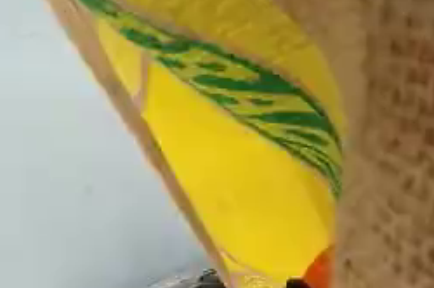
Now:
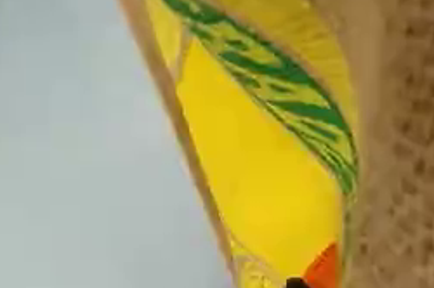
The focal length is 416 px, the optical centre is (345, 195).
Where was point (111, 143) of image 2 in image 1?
out of view
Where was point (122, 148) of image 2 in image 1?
out of view
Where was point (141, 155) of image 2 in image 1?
out of view
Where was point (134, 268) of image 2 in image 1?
out of view
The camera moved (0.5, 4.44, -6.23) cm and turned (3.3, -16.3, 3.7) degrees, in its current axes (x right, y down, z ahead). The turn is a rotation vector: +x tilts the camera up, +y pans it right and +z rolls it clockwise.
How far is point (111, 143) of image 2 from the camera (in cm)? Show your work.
In image 1: out of view, so can't triangulate
Depth ≈ 110.2 cm
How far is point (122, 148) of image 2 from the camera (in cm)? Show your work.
In image 1: out of view, so can't triangulate
Depth ≈ 110.7 cm
